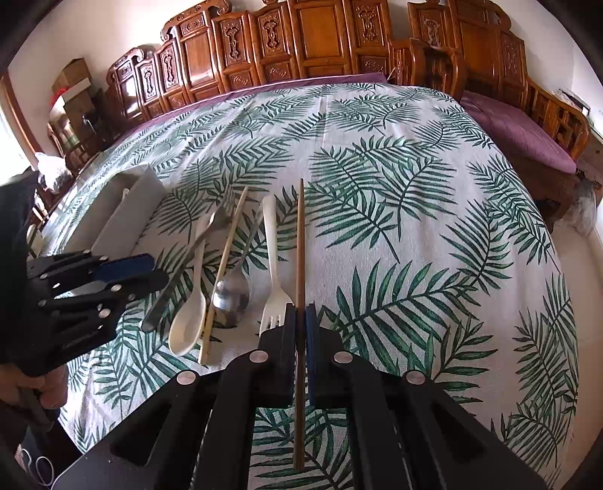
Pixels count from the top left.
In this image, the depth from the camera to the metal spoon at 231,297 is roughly 16.8cm.
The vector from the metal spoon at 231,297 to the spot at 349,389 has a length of 12.3cm.
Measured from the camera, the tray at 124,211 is 22.2cm away.
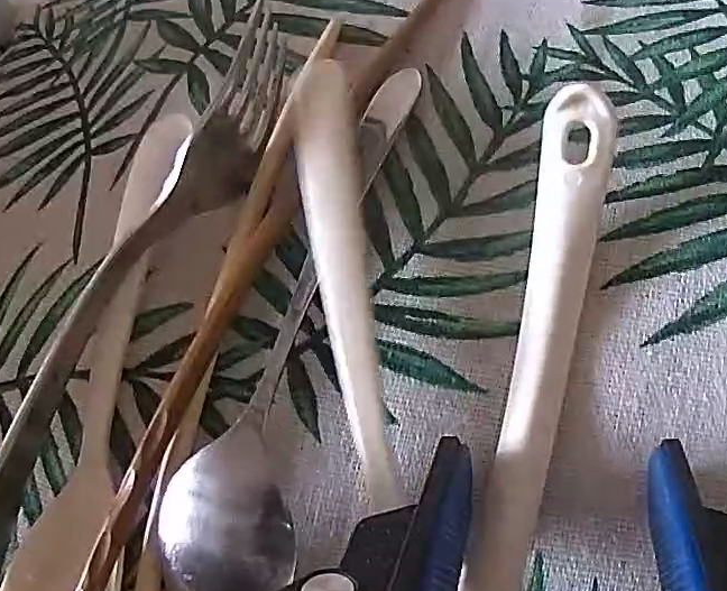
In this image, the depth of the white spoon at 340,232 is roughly 14.0cm.
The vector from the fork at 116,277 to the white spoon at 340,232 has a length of 6.0cm.
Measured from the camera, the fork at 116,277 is 16.1cm away.
